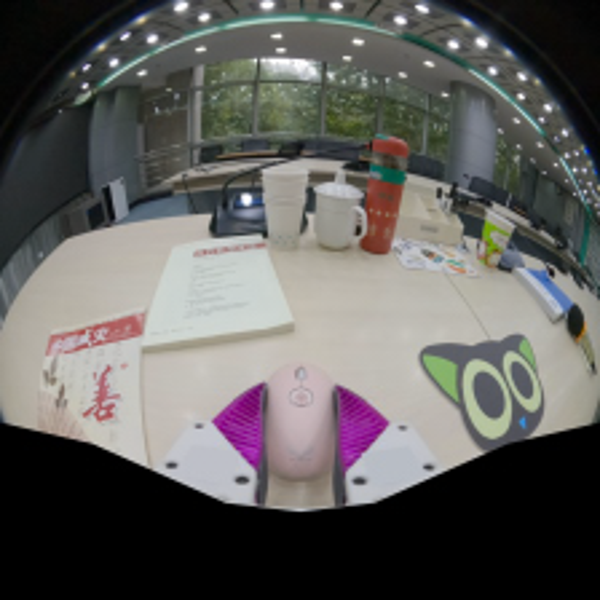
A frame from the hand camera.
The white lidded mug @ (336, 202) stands 114 mm high.
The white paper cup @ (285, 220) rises 81 mm from the tabletop.
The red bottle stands 209 mm high.
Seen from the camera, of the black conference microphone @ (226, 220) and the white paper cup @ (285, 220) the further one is the black conference microphone.
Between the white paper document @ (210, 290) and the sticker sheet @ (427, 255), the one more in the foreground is the white paper document.
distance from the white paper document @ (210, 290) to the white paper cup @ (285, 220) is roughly 173 mm
